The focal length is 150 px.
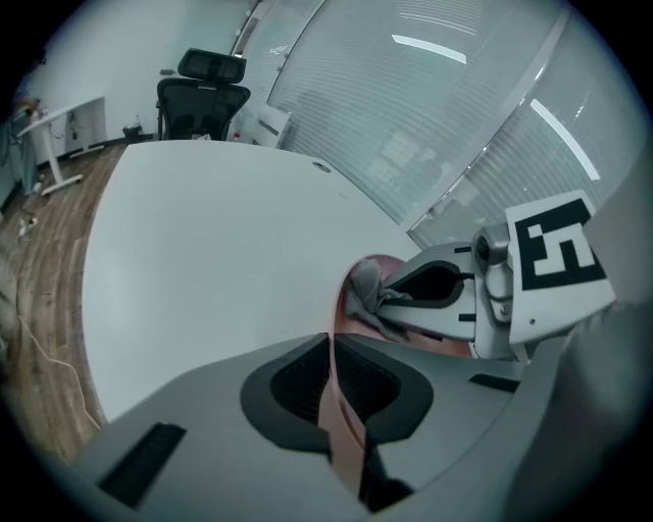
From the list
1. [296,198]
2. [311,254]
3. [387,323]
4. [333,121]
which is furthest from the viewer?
[333,121]

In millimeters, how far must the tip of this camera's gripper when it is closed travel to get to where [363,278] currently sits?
54

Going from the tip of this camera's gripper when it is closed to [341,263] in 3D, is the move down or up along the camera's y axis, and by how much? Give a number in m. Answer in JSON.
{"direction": "up", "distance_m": 0.049}

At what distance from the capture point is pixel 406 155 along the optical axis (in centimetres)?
37.8

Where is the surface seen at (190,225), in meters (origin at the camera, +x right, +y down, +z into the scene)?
(-0.143, -0.036, 0.128)

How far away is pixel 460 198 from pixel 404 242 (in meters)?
0.204

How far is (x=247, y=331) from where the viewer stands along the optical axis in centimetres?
10.4

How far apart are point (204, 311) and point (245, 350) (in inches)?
1.68

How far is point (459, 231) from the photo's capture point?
0.348 meters

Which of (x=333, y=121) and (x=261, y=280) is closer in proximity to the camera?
(x=261, y=280)

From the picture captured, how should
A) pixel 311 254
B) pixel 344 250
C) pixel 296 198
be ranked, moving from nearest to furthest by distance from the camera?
pixel 311 254, pixel 344 250, pixel 296 198

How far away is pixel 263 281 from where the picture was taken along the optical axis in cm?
13.7

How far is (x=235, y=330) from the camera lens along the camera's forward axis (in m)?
0.100

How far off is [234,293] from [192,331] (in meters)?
0.045

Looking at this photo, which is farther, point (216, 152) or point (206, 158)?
point (216, 152)

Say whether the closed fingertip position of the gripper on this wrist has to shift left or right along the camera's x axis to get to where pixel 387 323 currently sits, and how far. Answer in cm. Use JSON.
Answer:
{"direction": "right", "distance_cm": 5.5}

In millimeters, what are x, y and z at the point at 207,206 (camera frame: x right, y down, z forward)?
(-144, -65, 153)

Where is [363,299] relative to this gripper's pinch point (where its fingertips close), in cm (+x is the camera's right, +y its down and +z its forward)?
(2.7, -1.6, 3.4)

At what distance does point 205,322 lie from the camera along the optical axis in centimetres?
9.2

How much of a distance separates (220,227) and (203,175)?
0.121m

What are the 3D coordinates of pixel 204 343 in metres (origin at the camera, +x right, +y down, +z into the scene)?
(-0.086, 0.058, 0.084)

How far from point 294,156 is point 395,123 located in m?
0.331

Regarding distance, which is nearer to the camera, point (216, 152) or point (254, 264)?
point (254, 264)

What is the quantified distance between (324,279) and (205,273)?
0.394ft

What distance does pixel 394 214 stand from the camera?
45.7cm

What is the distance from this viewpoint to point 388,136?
38.9 cm

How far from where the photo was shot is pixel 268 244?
0.167 metres
